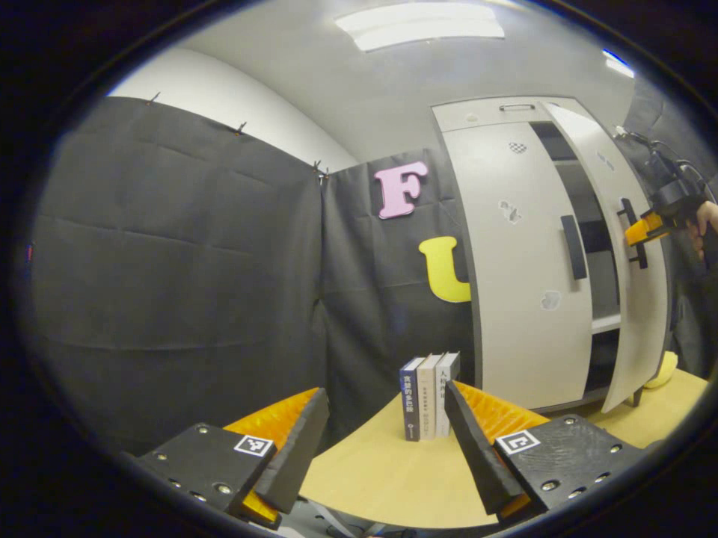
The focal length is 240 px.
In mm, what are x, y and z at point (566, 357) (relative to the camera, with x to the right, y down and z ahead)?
(433, 216, 329)

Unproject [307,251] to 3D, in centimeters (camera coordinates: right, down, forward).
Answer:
(-26.8, -10.4, 122.4)

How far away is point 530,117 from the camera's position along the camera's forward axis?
40.3 cm

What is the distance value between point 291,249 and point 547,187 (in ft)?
3.497

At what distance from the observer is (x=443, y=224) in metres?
1.069

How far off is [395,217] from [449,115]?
69.5cm

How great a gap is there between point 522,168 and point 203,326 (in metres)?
1.094

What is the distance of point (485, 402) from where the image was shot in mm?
100

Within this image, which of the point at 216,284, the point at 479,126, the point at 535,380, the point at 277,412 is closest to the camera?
the point at 277,412

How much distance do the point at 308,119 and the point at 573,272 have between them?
2741 mm

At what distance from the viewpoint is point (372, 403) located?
1.102 meters

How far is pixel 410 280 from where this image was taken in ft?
3.586

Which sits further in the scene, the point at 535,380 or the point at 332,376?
the point at 332,376

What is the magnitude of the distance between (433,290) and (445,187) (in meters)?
0.598

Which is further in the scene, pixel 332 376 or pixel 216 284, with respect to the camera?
pixel 332 376

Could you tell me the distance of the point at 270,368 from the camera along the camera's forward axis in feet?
2.857

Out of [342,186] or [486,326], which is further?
[342,186]

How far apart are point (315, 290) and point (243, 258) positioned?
1.443ft

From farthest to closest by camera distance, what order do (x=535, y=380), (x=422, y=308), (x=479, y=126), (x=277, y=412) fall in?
(x=422, y=308)
(x=479, y=126)
(x=535, y=380)
(x=277, y=412)

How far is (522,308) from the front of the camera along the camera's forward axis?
1.337ft

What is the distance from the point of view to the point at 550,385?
1.103 feet

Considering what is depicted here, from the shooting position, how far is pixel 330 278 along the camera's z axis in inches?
49.57

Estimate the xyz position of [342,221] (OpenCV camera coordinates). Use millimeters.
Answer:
(-97, -299, 1306)
